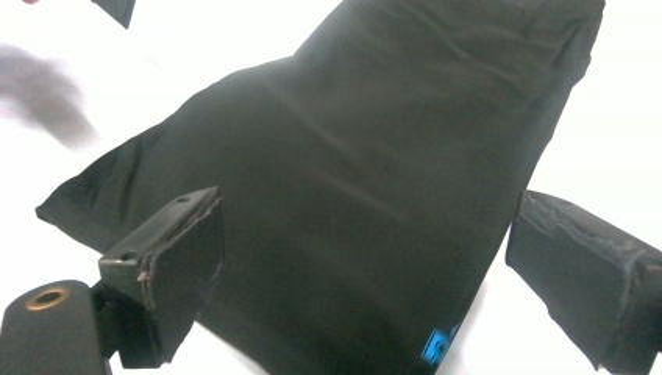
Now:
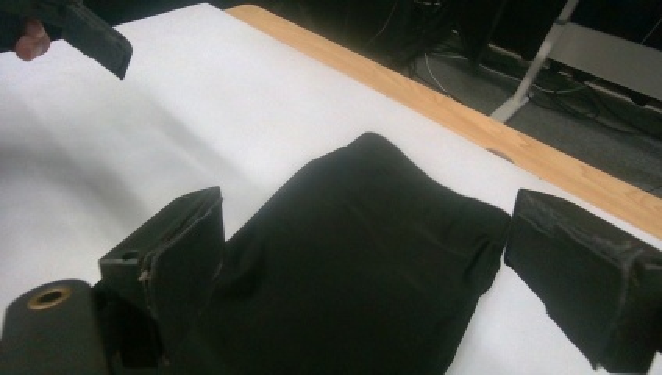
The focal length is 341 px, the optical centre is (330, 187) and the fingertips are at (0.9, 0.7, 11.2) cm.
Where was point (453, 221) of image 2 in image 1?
[536, 15]
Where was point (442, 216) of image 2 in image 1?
[522, 14]
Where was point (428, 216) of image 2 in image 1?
[505, 16]
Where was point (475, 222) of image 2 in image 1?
[565, 10]
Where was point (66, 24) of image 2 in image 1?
out of view
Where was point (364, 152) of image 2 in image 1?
out of view
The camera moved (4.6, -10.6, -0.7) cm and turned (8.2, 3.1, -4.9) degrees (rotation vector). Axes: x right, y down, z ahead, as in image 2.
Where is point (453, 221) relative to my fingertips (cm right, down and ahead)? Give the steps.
Match in image 1: (536, 15)
Lens distortion: small
Without the rotation = (536, 15) rotated by (-8.2, -3.1, 4.9) degrees = (512, 92)
Disparity in y = 92 - 221 = -129 px
Pixels from centre = 92 - 187 = -95 px
Depth = (focal length × move down - pixels from centre × move ahead) / disparity = (341 × (-10.6) - (-95) × (-0.7)) / (-129) = (-3614.6 - 66.5) / (-129) = -3681.1 / (-129) = 28.5 cm
Right of the camera = (x - centre x) × depth / focal length = (453 - 330) × 28.5 / 341 = 10.3 cm
Down from the camera = (y - centre y) × depth / focal length = (221 - 187) × 28.5 / 341 = 2.8 cm
From the fingertips = (right, down, depth) - fingertips = (10.3, 2.8, 28.5) - (0.9, 0.7, 11.2) = (9.4, 2.1, 17.3) cm
If I closed now, would that point be between the fingertips? no
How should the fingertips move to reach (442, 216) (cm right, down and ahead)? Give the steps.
Match in image 1: (522, 14)
Lens distortion: small
Without the rotation = (522, 14) rotated by (-8.2, -3.1, 4.9) degrees = (500, 90)
Disparity in y = 90 - 216 = -126 px
Pixels from centre = 90 - 187 = -97 px
Depth = (focal length × move down - pixels from centre × move ahead) / disparity = (341 × (-10.6) - (-97) × (-0.7)) / (-126) = (-3614.6 - 67.9) / (-126) = -3682.5 / (-126) = 29.2 cm
Right of the camera = (x - centre x) × depth / focal length = (442 - 330) × 29.2 / 341 = 9.6 cm
Down from the camera = (y - centre y) × depth / focal length = (216 - 187) × 29.2 / 341 = 2.5 cm
From the fingertips = (right, down, depth) - fingertips = (9.6, 2.5, 29.2) - (0.9, 0.7, 11.2) = (8.7, 1.8, 18.0) cm
If I closed now, would that point be between the fingertips? no
